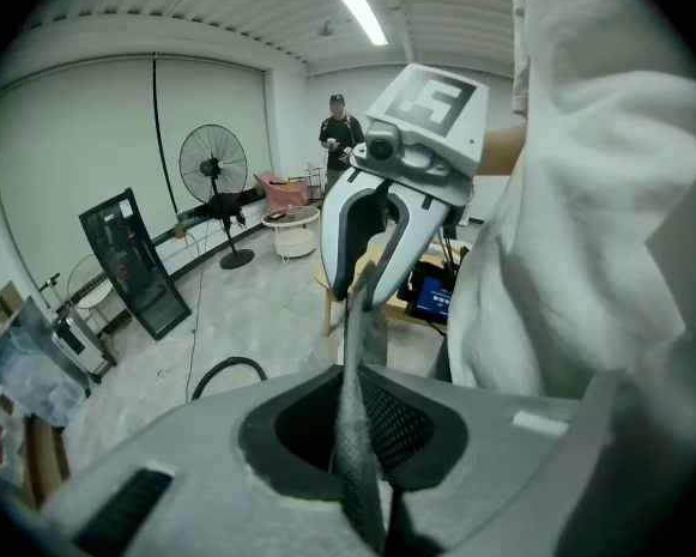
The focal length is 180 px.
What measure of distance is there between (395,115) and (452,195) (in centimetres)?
7.4

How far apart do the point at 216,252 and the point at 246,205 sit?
0.929m

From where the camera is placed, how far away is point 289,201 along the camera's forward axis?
7.851 ft

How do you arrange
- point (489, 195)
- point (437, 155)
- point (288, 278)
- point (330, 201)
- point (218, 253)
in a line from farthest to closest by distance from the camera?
point (489, 195) > point (218, 253) > point (288, 278) > point (330, 201) > point (437, 155)

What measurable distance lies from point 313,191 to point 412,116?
376.1 cm

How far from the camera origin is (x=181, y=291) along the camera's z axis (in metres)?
1.489

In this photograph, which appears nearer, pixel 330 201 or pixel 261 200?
pixel 330 201

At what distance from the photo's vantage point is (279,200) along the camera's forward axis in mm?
2365

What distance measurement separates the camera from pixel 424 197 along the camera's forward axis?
0.127 meters

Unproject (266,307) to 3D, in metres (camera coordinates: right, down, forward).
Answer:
(-0.648, 0.230, 1.360)

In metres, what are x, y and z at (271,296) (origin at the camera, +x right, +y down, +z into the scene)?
(-0.649, 0.153, 1.461)

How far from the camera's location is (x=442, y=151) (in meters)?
0.104

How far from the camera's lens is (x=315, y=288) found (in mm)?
1549

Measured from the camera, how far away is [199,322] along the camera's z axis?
119.3 cm

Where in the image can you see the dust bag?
(350, 369)

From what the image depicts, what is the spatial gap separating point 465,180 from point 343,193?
0.328 feet

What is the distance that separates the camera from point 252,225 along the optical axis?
100.91 inches

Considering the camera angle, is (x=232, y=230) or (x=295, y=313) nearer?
(x=295, y=313)
